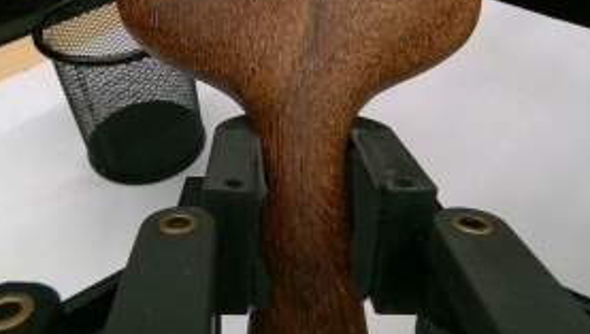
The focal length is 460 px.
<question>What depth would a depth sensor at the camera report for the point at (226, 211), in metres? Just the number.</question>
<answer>0.071</answer>
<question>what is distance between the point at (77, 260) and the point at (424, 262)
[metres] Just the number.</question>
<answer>0.239</answer>
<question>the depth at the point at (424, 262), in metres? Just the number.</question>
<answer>0.074</answer>
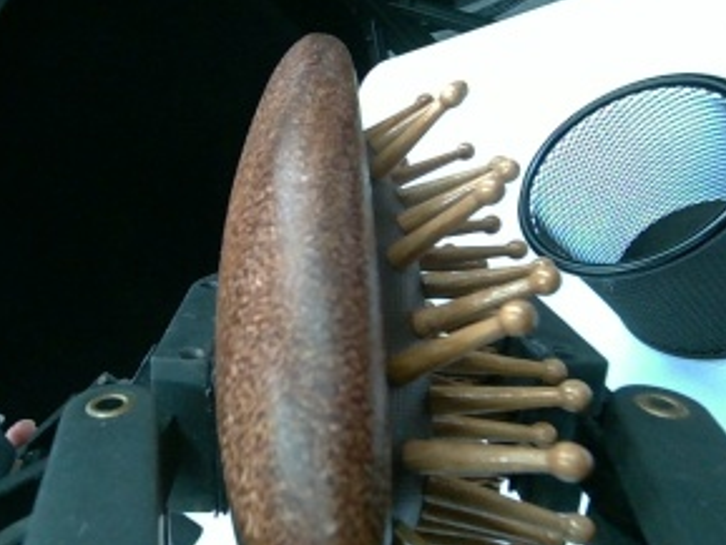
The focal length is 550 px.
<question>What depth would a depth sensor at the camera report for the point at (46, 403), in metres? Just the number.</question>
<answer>1.105</answer>
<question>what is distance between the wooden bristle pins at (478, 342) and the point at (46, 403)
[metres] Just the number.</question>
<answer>1.274</answer>
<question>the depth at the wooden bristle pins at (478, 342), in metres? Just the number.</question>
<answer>0.072</answer>
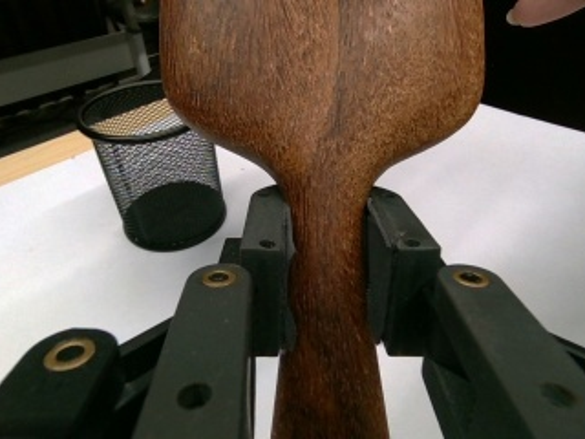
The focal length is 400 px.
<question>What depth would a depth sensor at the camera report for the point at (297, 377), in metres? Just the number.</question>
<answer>0.084</answer>
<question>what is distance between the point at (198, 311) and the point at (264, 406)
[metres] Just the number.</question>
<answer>0.172</answer>
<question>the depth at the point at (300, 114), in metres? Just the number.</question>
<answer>0.086</answer>
